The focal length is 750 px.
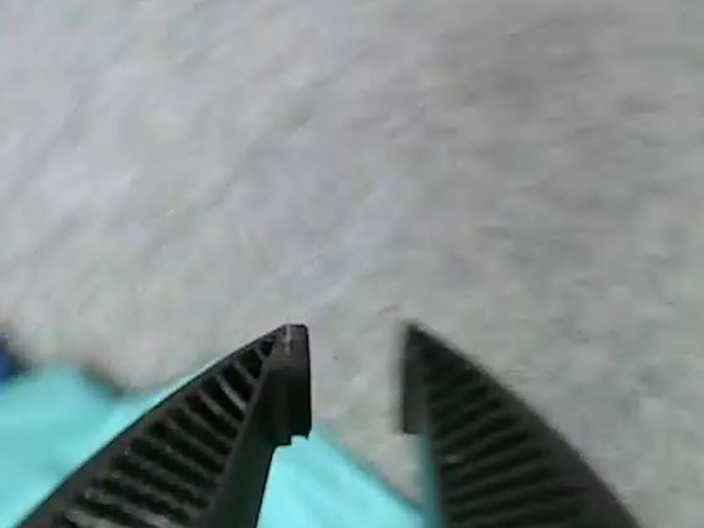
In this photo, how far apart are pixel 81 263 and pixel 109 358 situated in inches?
1.75

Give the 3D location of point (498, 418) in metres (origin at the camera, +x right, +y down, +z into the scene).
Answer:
(0.020, 0.021, 0.106)

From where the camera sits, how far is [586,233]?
12.18 inches

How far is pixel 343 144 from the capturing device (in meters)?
0.325

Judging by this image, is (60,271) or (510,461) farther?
(60,271)

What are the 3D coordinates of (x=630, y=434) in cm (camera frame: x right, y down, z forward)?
(10.7, 6.5, 29.8)

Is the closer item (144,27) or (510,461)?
(510,461)

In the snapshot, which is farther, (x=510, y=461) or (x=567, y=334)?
(x=567, y=334)

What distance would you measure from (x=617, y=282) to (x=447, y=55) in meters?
0.119

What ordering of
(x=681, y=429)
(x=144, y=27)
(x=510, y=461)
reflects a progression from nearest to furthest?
(x=510, y=461), (x=681, y=429), (x=144, y=27)

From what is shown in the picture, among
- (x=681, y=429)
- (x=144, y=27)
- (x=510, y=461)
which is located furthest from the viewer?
(x=144, y=27)

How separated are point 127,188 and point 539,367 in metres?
0.193

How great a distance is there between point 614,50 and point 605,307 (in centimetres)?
10.9

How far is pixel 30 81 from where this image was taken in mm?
347

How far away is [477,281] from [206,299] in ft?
0.378

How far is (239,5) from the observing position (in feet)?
1.111

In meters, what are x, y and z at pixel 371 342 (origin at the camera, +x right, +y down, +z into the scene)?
(0.008, 0.032, 0.314)

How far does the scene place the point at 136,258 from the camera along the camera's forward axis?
329 mm

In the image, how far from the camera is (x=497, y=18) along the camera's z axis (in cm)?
32.5

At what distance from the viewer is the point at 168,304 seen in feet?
1.067

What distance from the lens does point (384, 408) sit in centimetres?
31.0

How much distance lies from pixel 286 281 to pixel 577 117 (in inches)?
5.56

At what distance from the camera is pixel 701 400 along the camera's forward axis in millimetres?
297
